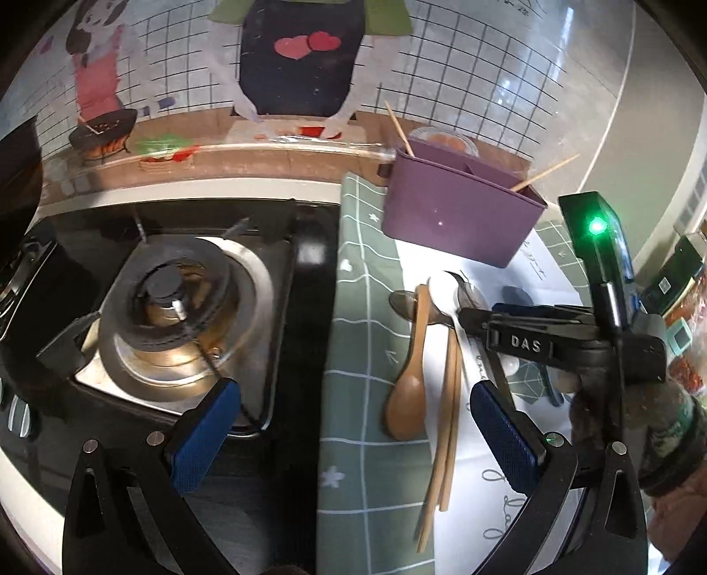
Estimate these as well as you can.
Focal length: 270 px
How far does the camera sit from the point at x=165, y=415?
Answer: 14.7 cm
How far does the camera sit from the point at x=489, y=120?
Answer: 31.0 cm
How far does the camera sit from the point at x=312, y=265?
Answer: 26.3 cm
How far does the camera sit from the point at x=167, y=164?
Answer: 33.1 cm
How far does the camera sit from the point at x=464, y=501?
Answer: 14.1 cm
